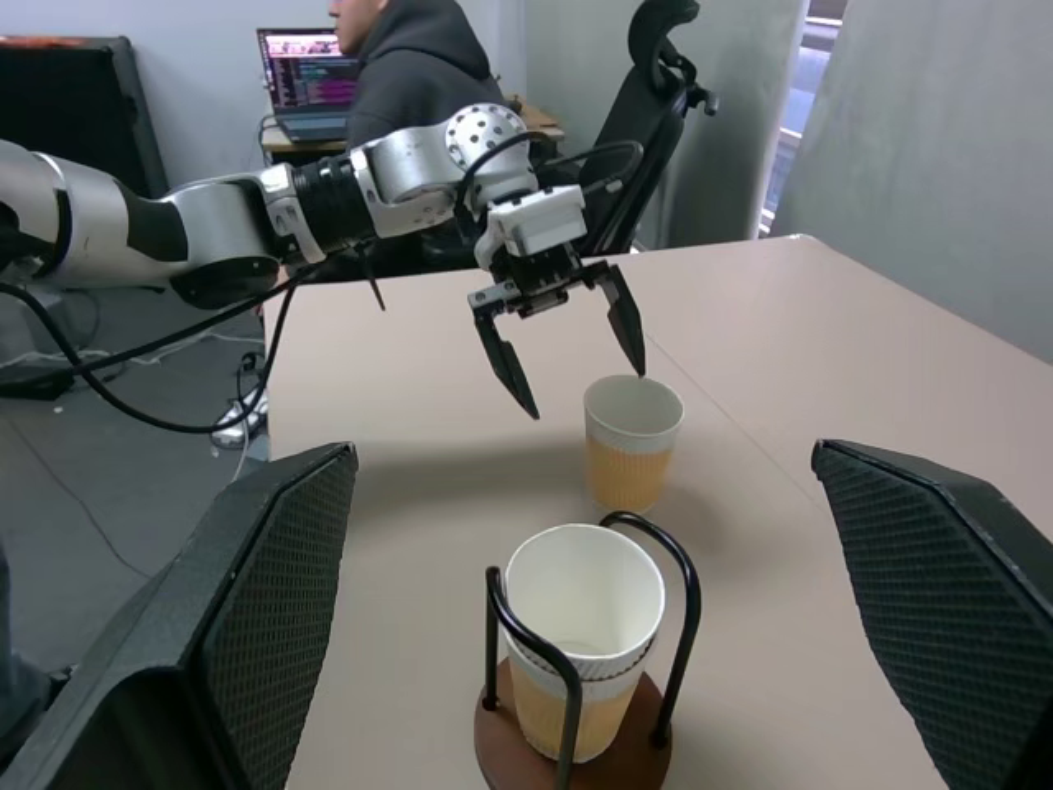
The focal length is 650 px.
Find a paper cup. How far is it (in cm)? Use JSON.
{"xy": [634, 415], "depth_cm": 47.0}
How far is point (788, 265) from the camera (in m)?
0.86
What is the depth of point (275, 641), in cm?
7.1
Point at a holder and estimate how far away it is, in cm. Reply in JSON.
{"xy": [499, 609], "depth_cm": 25.7}
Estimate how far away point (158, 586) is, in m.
0.07
